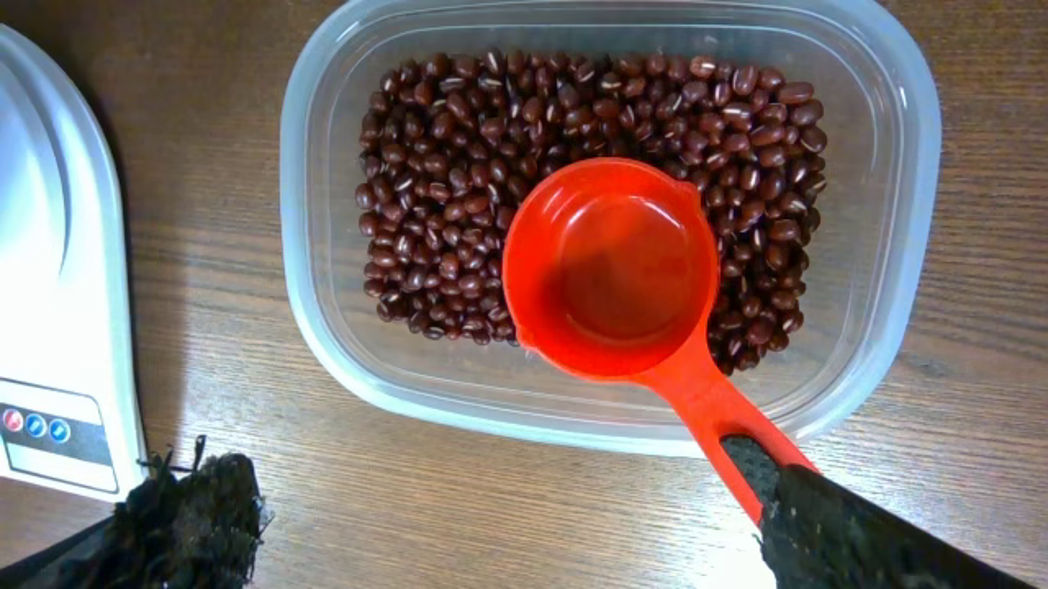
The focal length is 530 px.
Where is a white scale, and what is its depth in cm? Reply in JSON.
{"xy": [71, 427], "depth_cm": 25.3}
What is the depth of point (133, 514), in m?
0.069
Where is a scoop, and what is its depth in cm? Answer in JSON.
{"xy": [609, 262], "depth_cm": 15.5}
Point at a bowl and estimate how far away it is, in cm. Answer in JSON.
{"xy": [871, 112], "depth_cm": 12.3}
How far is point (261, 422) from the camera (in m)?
0.252
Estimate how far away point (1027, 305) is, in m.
0.179
